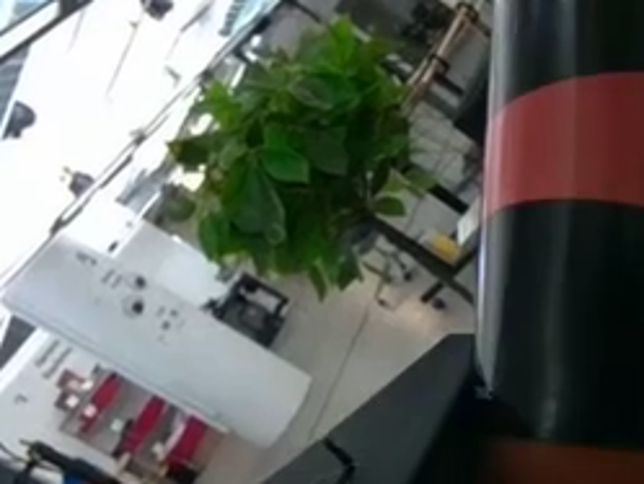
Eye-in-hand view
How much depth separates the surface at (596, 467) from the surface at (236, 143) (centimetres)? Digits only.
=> 53.6
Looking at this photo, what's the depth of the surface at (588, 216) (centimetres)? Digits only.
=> 8.2
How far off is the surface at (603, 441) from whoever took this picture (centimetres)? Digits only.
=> 7.9
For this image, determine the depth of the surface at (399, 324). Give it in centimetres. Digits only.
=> 509.8
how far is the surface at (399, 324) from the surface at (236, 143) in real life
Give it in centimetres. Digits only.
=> 454.9
